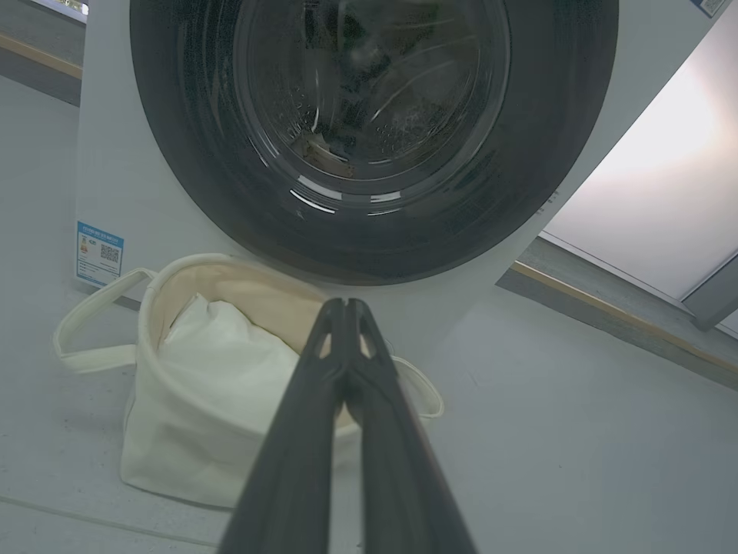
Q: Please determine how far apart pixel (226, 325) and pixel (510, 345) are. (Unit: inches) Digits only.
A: 31.4
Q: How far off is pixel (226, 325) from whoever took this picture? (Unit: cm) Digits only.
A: 55.0
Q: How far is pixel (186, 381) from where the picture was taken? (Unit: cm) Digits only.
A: 47.4
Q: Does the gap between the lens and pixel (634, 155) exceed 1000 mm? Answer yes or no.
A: Yes.
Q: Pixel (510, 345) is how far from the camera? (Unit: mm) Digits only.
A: 1067
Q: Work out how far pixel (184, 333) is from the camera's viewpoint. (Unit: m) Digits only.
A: 0.520
